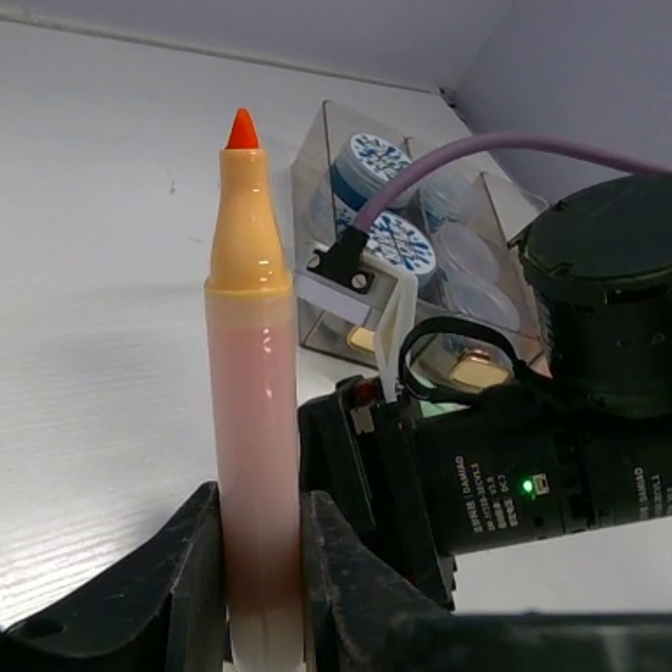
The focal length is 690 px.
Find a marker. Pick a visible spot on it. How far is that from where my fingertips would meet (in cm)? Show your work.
Where the fingertips would meet: at (265, 501), depth ≈ 14.9 cm
Marker: at (250, 302), depth ≈ 10.4 cm
Ahead = object depth − fingertip depth = 10.4 − 14.9 = -4.5 cm
Right of the fingertips ≈ -0.1 cm
Down from the fingertips ≈ -3.5 cm
Total distance = √(ahead² + right² + down²) = √((-4.5)² + (-0.1)² + (-3.5)²) = 5.7 cm
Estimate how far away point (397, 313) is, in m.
0.26
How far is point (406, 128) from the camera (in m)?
0.73
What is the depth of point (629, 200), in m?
0.21
